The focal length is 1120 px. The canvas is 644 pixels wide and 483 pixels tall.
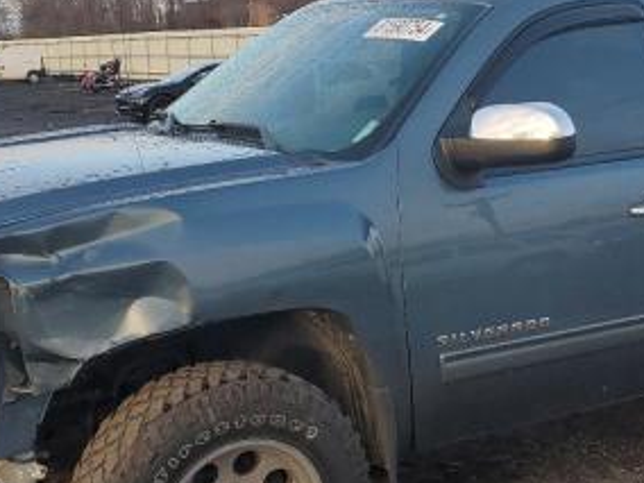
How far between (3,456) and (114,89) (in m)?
45.6

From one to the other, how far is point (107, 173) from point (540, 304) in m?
1.39

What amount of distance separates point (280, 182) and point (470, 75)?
0.76m

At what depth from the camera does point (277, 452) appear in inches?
125

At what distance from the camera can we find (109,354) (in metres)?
3.14

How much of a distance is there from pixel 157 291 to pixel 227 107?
1301 mm

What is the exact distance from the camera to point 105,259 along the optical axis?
289 centimetres

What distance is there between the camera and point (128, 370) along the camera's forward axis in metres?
3.31

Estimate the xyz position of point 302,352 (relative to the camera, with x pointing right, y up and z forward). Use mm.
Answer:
(-56, -339, 3430)

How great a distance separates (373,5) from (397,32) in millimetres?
397

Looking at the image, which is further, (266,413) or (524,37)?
(524,37)

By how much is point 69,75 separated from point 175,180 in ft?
208

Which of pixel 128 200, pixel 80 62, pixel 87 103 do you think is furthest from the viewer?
pixel 80 62

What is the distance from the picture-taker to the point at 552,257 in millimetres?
3528

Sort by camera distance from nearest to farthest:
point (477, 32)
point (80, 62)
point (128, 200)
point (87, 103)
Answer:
point (128, 200) → point (477, 32) → point (87, 103) → point (80, 62)

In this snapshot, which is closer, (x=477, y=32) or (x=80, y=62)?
(x=477, y=32)

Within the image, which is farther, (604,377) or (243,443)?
(604,377)

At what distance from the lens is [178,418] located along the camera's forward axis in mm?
2988

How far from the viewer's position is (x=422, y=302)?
333 cm

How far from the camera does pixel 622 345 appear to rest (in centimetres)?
375

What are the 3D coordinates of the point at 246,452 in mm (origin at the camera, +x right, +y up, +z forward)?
(-210, -591, 3156)

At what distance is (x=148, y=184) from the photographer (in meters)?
3.15

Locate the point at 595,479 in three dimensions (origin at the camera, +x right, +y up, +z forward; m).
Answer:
(1.08, -0.95, 4.33)
